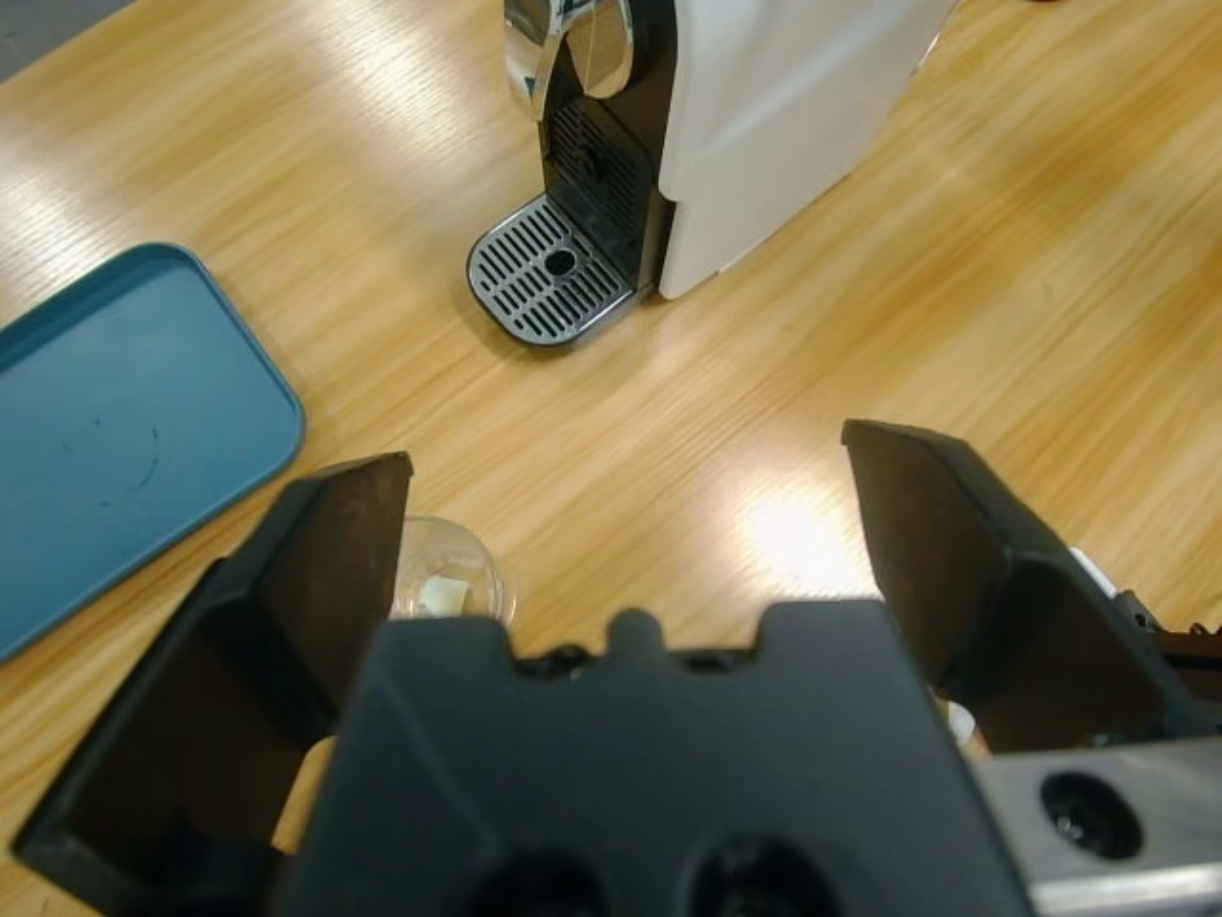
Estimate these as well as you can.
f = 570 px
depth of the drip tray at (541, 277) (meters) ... 0.333
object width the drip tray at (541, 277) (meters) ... 0.072
